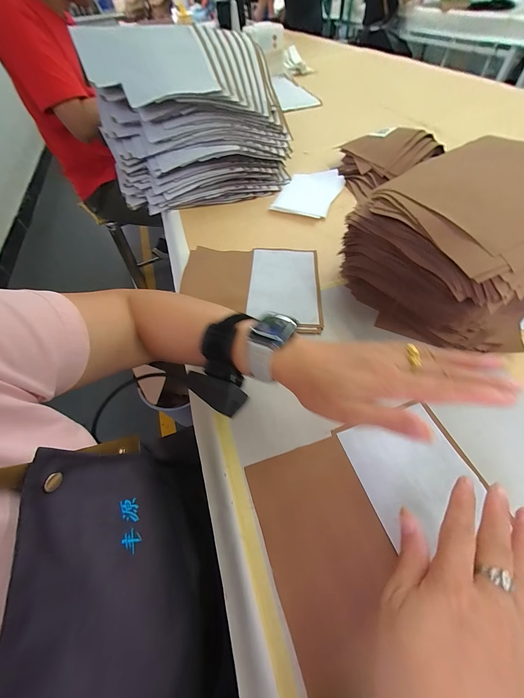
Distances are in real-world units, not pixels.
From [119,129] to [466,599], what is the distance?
826mm

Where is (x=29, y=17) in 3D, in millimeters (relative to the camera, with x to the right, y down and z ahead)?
(-595, -849, 682)

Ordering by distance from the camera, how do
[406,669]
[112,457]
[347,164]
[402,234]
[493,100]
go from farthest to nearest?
1. [493,100]
2. [347,164]
3. [402,234]
4. [112,457]
5. [406,669]

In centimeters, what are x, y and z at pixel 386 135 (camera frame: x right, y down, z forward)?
(28.2, -48.3, 60.1)

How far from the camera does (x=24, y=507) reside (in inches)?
6.13

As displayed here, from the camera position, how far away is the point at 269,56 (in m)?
1.132

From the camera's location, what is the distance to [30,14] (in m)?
0.675

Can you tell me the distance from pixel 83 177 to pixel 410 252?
112.6cm

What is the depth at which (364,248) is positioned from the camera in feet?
1.284

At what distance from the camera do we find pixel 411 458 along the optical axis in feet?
0.922

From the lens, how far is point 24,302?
22.2 centimetres

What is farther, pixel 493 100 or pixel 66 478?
pixel 493 100

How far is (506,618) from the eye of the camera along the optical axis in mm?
152

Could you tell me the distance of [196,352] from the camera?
28.2 cm

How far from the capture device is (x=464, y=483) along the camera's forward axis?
0.684 ft

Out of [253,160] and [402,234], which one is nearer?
[402,234]

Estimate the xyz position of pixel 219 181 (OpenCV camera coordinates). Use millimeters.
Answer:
(-98, -382, 608)

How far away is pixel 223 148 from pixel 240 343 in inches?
21.81

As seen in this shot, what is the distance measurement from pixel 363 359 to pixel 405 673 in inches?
6.96

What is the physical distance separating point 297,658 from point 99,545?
17.6 cm

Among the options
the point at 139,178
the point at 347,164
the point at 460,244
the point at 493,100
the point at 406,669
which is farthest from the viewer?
the point at 493,100

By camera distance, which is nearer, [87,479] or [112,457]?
[87,479]

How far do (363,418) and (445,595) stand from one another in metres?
0.108
